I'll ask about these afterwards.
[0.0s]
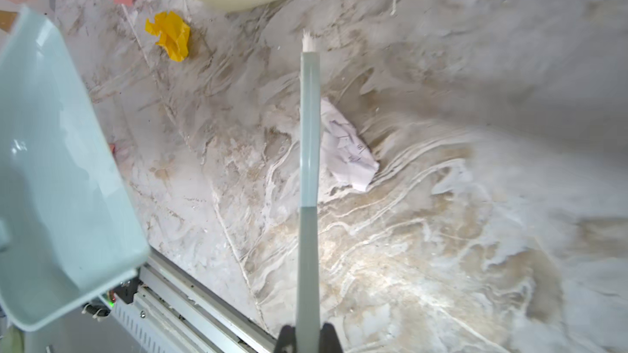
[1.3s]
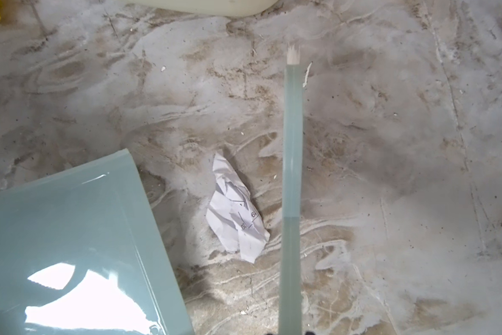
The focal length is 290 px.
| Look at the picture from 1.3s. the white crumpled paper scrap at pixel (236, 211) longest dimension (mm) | 72 |
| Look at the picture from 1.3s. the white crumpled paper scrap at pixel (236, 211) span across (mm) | 40 |
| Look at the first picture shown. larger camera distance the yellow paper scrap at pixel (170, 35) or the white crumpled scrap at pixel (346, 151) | yellow paper scrap |
